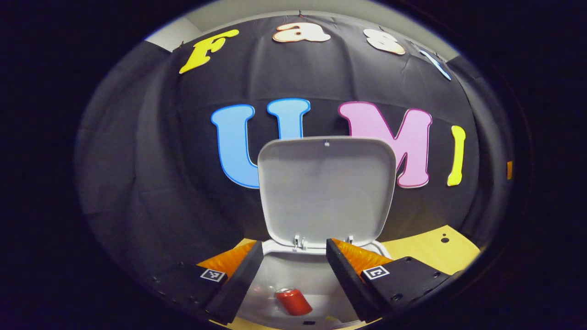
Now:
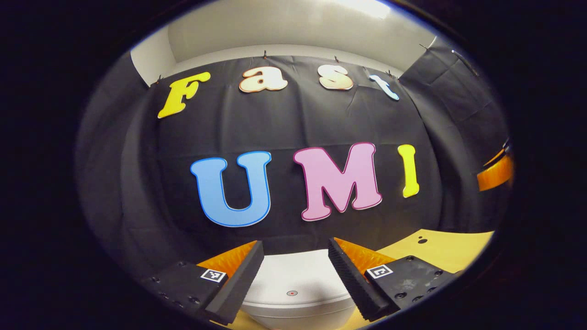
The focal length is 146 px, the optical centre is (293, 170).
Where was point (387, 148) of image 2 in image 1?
[442, 124]
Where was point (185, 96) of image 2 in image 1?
[210, 50]
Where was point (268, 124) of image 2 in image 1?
[308, 70]
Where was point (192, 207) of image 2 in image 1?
[210, 163]
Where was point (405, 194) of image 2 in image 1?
[449, 182]
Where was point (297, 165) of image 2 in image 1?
[342, 119]
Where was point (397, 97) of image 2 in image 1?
[449, 77]
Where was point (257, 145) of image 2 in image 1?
[294, 92]
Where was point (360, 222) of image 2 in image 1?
[399, 203]
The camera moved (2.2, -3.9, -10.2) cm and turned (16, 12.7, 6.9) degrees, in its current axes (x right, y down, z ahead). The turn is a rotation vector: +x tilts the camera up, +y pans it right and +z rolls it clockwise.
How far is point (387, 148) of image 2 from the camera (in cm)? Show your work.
Match in image 1: (442, 124)
Lens distortion: too large to triangulate
Estimated depth ~ 56.8 cm
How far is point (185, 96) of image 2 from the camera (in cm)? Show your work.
Match in image 1: (210, 50)
Lens distortion: too large to triangulate
Estimated depth ~ 52.5 cm
